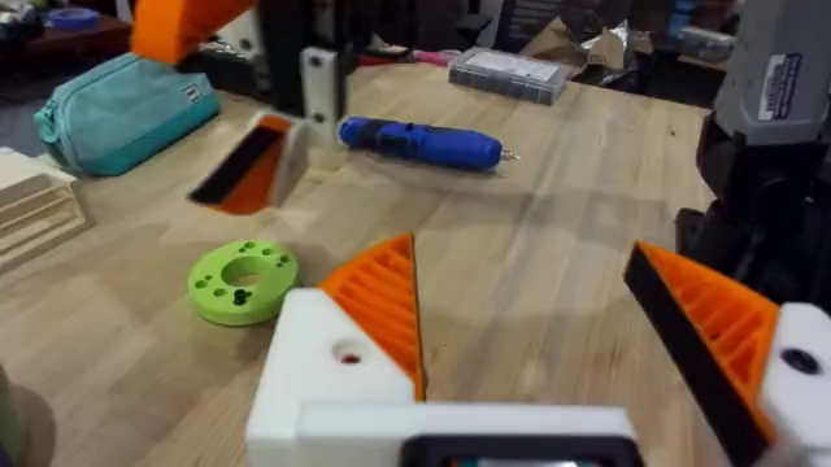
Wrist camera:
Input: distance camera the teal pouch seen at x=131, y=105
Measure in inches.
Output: 21.3 in
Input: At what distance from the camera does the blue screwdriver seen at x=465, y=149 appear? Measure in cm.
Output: 56.9 cm
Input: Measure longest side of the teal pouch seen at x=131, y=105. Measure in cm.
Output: 20.4 cm
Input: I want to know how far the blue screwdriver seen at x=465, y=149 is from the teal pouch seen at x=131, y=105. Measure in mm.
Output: 389 mm
